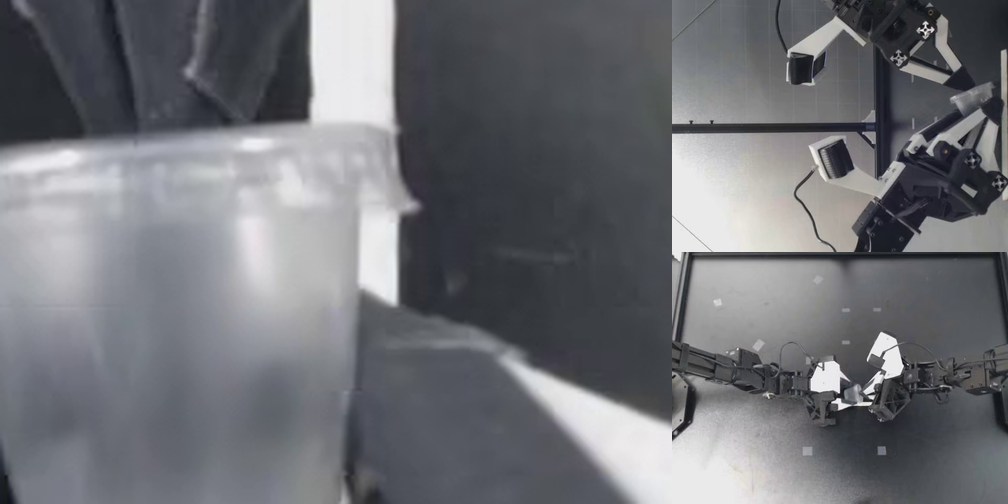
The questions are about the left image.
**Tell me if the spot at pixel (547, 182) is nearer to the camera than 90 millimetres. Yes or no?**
No

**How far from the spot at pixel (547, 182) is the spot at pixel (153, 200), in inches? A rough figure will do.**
3

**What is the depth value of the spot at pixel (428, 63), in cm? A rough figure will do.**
18

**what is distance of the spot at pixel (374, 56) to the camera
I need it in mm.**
179

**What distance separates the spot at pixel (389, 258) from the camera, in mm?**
172

